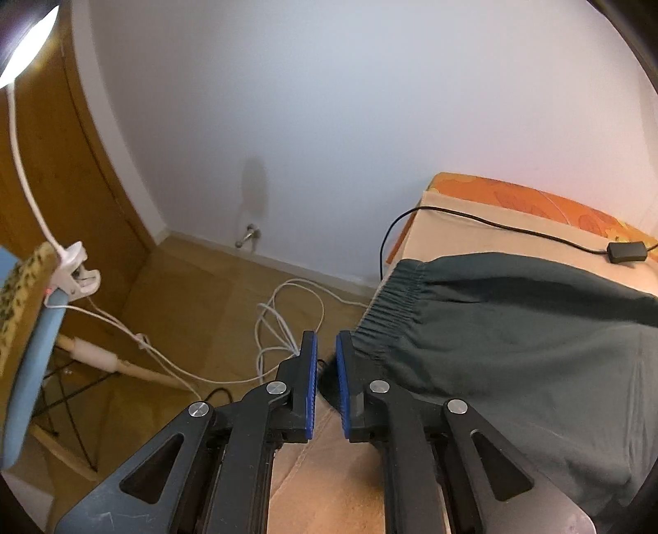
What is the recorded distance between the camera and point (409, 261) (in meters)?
0.189

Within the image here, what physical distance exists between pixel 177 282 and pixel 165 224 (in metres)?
0.427

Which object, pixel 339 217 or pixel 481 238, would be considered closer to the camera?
pixel 481 238

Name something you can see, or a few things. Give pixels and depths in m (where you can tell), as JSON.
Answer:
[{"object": "pants", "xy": [514, 349]}, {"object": "wooden floor", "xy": [185, 296], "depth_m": 0.739}]

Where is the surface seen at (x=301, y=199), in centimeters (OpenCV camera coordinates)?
(-4.8, -14.9, 50.2)

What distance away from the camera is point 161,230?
1.052m

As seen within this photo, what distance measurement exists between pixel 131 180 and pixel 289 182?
910 mm

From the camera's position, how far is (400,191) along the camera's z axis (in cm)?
37.9

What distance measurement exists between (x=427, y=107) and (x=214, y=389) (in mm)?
660

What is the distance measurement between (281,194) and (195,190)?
0.351 meters

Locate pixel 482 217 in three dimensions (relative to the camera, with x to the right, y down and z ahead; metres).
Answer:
(0.156, -0.055, 0.214)

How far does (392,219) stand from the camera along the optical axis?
42.8cm

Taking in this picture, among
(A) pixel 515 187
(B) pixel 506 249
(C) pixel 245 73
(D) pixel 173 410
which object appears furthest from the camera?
(D) pixel 173 410

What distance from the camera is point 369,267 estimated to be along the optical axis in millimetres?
546

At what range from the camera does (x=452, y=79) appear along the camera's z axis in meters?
0.212

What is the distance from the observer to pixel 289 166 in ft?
1.486

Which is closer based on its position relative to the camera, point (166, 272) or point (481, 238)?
point (481, 238)

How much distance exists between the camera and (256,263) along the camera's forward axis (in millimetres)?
765
